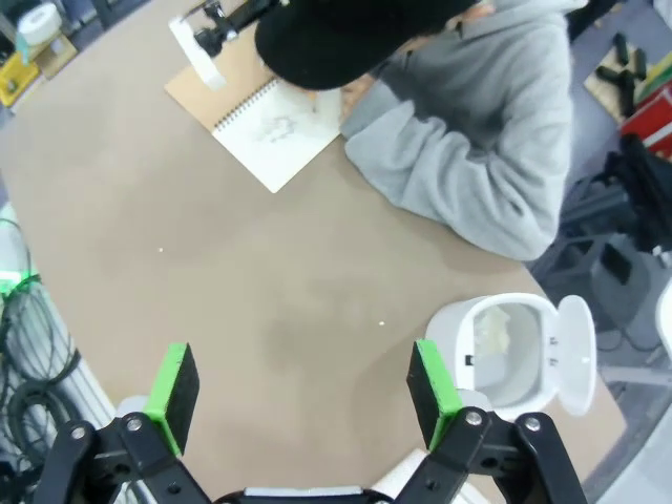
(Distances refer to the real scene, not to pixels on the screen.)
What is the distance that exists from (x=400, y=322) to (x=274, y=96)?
384mm

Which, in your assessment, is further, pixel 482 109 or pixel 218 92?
pixel 218 92

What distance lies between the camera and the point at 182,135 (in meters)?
0.54

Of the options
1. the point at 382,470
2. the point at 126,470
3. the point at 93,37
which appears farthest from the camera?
the point at 93,37

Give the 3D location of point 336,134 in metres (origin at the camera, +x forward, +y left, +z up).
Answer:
(0.538, 0.000, 0.183)

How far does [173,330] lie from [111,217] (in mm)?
202

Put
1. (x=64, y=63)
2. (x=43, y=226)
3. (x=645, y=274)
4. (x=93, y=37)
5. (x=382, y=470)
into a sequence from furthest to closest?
1. (x=93, y=37)
2. (x=64, y=63)
3. (x=645, y=274)
4. (x=43, y=226)
5. (x=382, y=470)

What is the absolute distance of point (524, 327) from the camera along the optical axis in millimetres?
426

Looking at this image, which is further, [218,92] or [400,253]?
[218,92]

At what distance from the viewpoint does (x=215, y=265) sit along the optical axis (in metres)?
0.51

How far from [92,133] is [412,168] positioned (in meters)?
0.53

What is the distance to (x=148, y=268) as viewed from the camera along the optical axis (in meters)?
0.50

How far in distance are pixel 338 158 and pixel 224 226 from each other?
0.19 meters

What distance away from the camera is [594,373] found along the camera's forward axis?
25.2 cm

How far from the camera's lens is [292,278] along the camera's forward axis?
19.87 inches

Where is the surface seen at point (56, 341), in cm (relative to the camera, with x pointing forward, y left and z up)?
(61.6, 56.8, -16.5)

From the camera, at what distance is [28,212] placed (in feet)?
1.68

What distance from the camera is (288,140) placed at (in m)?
0.54

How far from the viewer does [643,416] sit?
4.335ft

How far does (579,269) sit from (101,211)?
1289 millimetres

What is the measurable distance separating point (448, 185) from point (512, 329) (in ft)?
0.67

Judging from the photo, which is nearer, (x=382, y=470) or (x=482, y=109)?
(x=382, y=470)

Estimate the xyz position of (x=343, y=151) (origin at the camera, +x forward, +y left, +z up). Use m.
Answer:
(0.535, -0.011, 0.156)
